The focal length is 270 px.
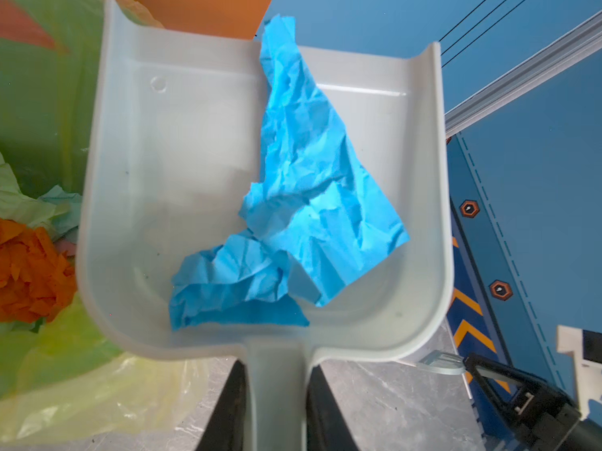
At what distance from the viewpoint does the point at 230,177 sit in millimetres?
111

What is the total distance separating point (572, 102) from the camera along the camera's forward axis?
0.60m

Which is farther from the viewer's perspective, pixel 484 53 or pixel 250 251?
pixel 484 53

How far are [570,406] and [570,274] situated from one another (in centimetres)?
40.6

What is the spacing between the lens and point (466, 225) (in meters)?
0.76

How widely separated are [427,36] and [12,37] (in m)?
0.56

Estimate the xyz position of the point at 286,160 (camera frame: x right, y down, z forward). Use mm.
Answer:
(-6, -24, 107)

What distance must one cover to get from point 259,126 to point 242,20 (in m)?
0.35

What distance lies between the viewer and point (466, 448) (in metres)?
0.62

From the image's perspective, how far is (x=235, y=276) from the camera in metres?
0.10

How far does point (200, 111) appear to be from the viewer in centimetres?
10.9

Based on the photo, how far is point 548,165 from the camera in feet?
2.08

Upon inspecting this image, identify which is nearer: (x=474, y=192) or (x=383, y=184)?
(x=383, y=184)

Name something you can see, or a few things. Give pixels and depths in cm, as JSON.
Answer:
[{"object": "bright blue scrap", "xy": [301, 193], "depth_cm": 10.9}, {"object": "pale dustpan", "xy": [183, 172], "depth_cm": 10.7}, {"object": "yellow-green bag", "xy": [25, 393], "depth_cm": 9.0}]

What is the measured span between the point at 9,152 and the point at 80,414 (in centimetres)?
28.1

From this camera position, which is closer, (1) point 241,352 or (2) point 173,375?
(1) point 241,352

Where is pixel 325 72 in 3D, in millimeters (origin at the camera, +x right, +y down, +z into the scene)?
(10, -63, 119)

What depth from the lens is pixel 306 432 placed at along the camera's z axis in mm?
77
